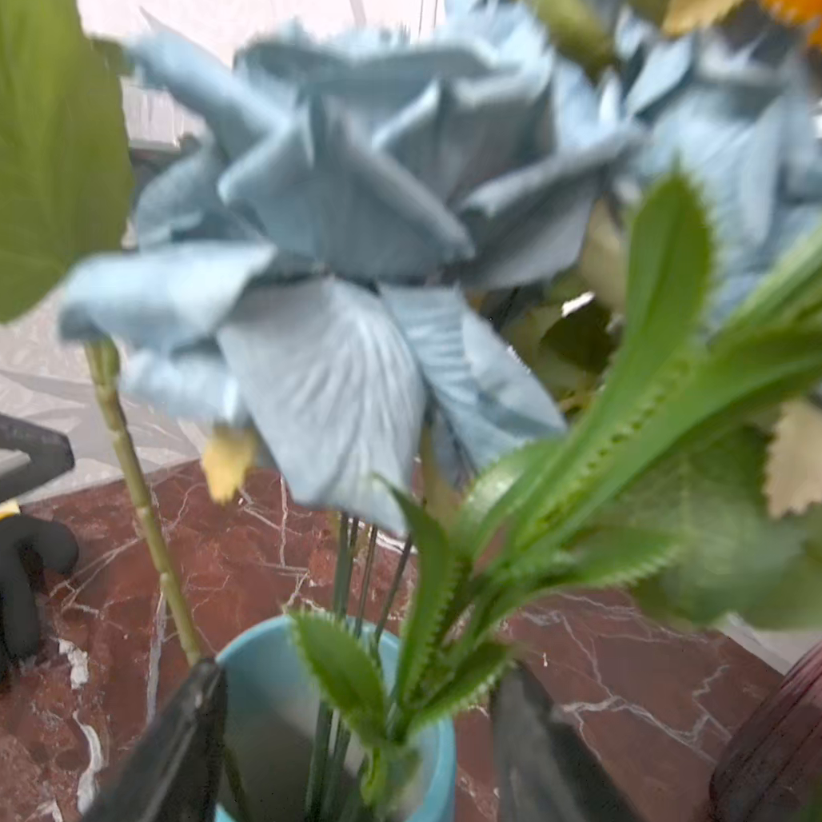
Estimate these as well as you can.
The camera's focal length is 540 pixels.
Query: Figure out if the end effector must move up or down in its own image frame to point at the blue vase.
Result: down
Query: which way to nudge the arm for the blue vase, left or right
Result: left
